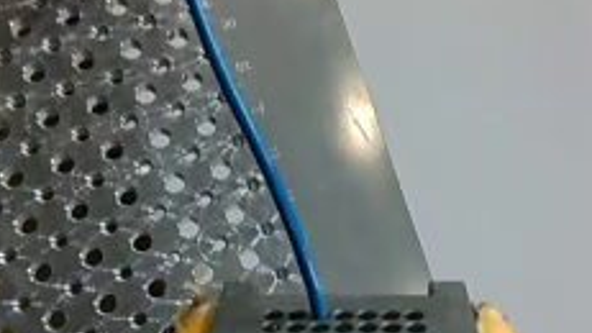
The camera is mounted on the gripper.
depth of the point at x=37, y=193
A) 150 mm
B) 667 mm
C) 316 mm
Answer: C
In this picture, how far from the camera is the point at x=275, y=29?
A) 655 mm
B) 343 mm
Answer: B
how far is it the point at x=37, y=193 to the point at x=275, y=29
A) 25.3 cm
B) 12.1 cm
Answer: B
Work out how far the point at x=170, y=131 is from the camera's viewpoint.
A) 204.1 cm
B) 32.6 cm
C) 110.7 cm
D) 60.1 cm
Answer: B
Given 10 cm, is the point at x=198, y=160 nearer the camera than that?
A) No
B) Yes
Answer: A
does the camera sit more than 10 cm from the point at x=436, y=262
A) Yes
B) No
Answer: A
